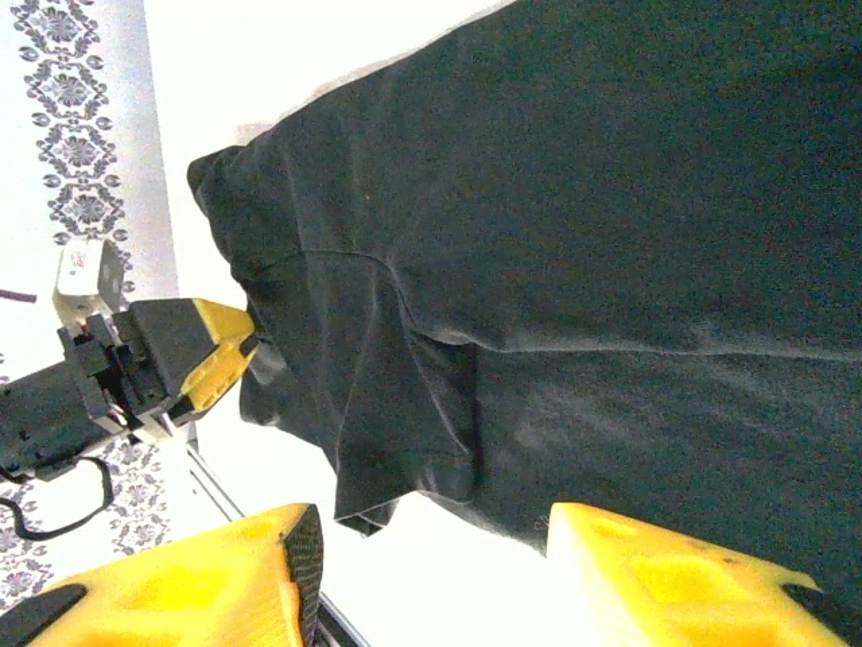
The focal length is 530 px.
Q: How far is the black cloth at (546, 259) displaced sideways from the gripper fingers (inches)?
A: Maybe 1.7 in to the right.
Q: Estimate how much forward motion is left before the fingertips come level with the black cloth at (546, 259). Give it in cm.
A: The black cloth at (546, 259) is 12.5 cm ahead.
